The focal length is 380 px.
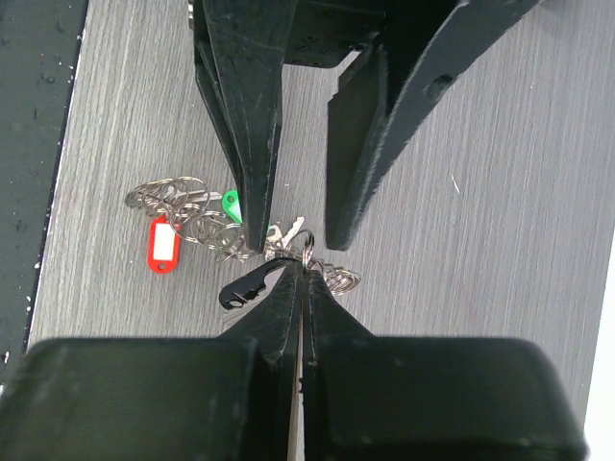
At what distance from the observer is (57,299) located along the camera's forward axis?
0.27m

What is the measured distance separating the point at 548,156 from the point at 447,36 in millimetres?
479

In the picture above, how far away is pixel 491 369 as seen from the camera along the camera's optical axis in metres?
0.03

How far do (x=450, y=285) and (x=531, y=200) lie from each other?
0.17 m

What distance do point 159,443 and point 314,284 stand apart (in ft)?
0.30

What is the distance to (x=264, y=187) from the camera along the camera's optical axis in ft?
0.42

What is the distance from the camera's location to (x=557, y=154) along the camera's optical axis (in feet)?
1.62

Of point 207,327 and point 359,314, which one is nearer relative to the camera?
point 207,327

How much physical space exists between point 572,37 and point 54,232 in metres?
0.63

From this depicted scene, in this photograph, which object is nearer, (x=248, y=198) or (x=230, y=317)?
(x=248, y=198)

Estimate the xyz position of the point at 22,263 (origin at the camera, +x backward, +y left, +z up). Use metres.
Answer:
(-0.260, 0.200, -0.023)

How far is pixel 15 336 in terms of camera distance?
260 millimetres

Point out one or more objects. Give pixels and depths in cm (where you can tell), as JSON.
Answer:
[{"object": "black plastic tag", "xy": [245, 284]}, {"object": "red plastic tag", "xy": [164, 243], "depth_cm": 29.6}]

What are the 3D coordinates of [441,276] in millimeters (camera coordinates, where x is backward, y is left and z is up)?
(-421, -148, -52)

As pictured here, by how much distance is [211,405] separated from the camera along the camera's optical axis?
0.03m

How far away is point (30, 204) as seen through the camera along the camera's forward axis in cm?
26.0

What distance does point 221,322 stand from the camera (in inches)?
12.62

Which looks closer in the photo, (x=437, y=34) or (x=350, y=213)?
(x=437, y=34)
